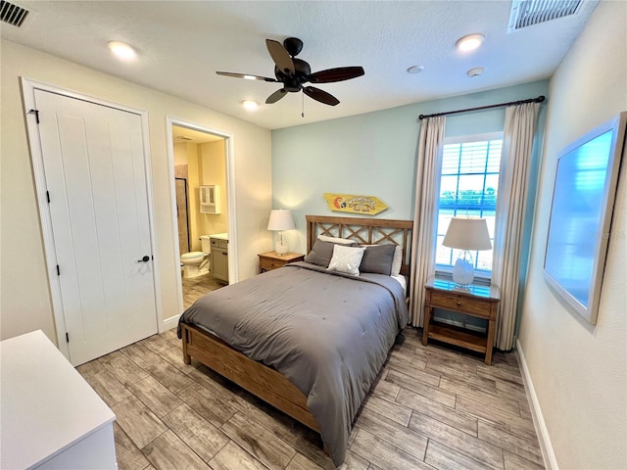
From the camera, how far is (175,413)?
75.5 inches

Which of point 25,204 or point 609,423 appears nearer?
point 609,423

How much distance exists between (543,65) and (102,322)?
15.5ft

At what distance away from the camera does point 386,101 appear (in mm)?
3014

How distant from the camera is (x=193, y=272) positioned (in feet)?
17.1

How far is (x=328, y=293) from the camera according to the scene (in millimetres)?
2455

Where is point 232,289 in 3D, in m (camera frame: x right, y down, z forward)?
(-0.80, 0.54, 2.50)

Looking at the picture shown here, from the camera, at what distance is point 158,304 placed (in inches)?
118

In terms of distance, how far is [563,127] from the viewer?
1884 millimetres

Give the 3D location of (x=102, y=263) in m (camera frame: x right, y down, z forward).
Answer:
(-2.11, 0.29, 2.53)

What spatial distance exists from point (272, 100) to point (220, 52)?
516mm

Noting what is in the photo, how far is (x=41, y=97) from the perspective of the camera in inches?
81.1

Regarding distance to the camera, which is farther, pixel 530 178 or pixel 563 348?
pixel 530 178

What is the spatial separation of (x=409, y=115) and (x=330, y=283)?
7.43 ft

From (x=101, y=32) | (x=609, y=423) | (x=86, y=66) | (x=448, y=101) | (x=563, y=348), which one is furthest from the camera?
(x=448, y=101)

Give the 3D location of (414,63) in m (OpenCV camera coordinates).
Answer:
(0.86, -1.46, 2.15)

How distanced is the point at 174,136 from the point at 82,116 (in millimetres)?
2409

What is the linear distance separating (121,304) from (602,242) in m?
3.75

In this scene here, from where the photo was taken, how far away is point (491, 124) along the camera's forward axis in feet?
8.84

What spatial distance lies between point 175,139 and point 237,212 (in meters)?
2.34

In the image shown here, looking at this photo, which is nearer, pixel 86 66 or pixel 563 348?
pixel 563 348

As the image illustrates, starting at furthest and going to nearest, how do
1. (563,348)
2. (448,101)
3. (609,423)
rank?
(448,101)
(563,348)
(609,423)

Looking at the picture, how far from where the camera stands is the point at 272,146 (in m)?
4.38
